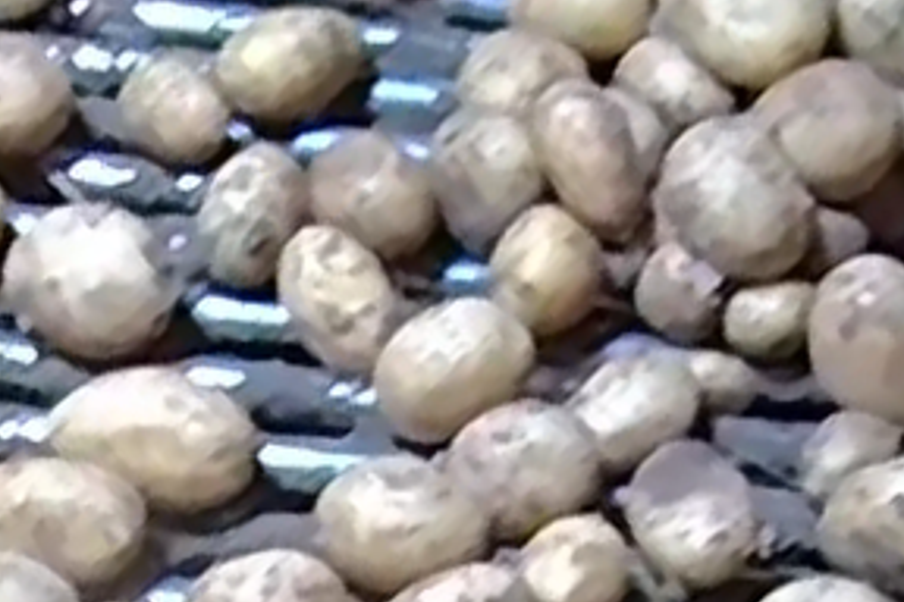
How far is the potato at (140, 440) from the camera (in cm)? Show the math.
Opposite edges: (76, 388), (250, 484)
Real size ≈ 6.5 cm
Apparent size = √((250 - 76)² + (484 - 388)²) = 199 px
Focal length ≈ 1860 px
Distance from the camera = focal length × real size / apparent size = 1860 × 6.5 / 199 = 60.8 cm
